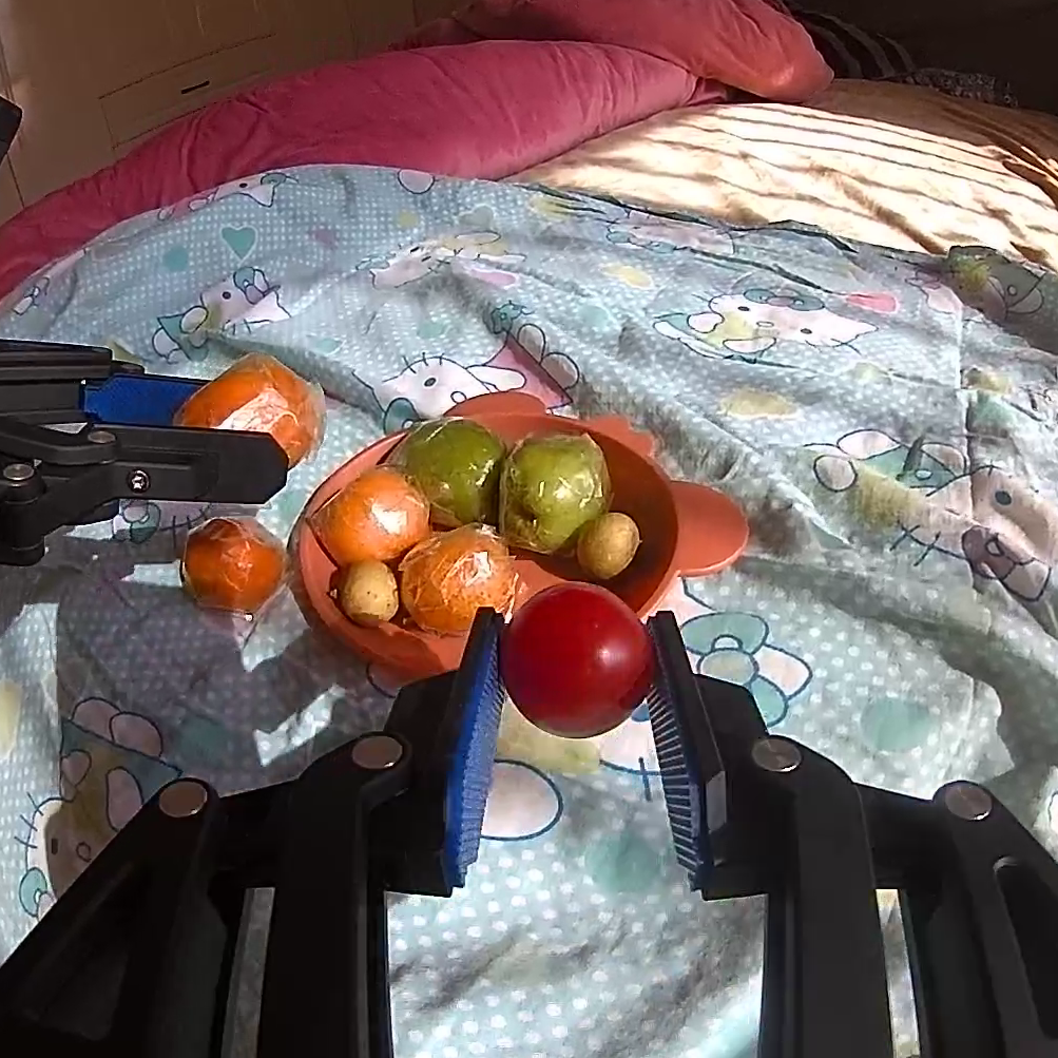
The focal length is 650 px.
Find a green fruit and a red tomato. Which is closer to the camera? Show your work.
Green fruit: pixel (555, 482), depth ≈ 22.9 cm
Red tomato: pixel (578, 662), depth ≈ 10.1 cm
Comparison: 10.1 < 22.9
Closer: red tomato
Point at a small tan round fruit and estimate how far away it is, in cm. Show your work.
Position in the image: (608, 543)
Endpoints: (580, 562), (637, 528)
Apparent size = √((637 - 580)² + (562 - 528)²) = 66 px
Actual size ≈ 2.3 cm
Depth = focal length · actual size / apparent size = 650 · 2.3 / 66 = 22.7 cm
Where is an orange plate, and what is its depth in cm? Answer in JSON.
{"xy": [695, 530], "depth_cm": 21.4}
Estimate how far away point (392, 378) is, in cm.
33.0
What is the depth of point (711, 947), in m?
0.132
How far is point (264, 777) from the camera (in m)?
0.178
